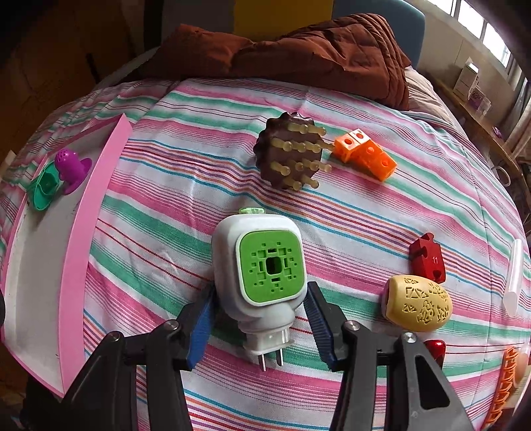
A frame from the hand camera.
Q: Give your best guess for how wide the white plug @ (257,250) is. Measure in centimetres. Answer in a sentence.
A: Edge to edge, the white plug @ (257,250) spans 4.5cm.
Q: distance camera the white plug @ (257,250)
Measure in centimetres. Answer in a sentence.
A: Measured from the camera, the white plug @ (257,250) is 9.6cm away.
